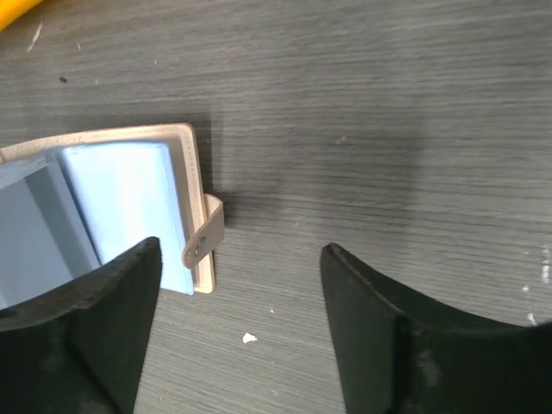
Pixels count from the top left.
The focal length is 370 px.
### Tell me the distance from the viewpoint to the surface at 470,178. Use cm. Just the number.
16.1

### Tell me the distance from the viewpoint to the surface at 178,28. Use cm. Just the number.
19.5

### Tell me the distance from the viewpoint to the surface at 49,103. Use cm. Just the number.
24.5

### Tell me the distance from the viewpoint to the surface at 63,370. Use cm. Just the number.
6.7

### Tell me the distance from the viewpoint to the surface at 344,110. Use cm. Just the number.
17.3

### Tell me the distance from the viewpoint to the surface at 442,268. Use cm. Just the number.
17.4

